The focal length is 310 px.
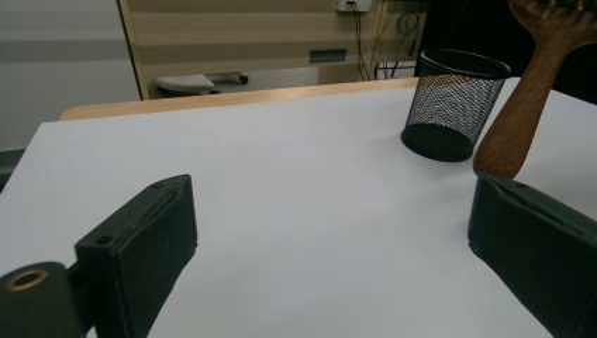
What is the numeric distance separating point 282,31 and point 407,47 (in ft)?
2.40

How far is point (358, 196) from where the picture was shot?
10.65 inches

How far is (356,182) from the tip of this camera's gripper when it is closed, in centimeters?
18.3

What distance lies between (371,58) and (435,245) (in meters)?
1.58

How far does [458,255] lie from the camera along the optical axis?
22.2 cm

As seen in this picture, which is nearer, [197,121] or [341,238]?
[341,238]

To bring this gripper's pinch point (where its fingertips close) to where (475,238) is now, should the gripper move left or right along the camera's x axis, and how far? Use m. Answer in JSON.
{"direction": "right", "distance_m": 0.043}

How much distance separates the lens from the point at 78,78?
3.750ft

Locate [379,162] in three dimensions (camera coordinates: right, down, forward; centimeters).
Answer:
(8.6, -0.6, 32.0)

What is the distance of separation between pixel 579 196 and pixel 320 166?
25.3 centimetres

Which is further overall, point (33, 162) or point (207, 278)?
point (33, 162)

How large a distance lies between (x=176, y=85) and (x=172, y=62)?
0.50 metres

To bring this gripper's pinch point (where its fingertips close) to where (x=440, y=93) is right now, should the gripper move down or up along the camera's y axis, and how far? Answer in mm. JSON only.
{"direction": "up", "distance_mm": 81}

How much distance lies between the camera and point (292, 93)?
0.51m

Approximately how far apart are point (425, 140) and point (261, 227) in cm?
20.8

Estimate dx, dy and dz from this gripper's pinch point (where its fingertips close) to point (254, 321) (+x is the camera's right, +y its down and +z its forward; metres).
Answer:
(-0.035, 0.080, 0.059)

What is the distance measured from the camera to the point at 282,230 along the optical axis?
0.23 m

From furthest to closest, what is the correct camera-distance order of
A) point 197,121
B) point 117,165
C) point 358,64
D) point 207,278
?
point 358,64
point 197,121
point 117,165
point 207,278

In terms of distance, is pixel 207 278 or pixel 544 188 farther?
pixel 544 188

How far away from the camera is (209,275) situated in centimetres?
19.5

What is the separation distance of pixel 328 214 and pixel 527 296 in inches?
7.01

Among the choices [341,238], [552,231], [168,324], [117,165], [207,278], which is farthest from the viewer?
[117,165]

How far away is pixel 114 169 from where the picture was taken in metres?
0.28

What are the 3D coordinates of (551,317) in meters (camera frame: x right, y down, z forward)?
(0.057, 0.034, 0.069)

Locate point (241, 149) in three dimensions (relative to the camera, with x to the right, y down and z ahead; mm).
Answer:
(-59, -19, 322)

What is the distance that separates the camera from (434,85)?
12.02 inches

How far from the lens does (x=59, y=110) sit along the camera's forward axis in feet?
3.85
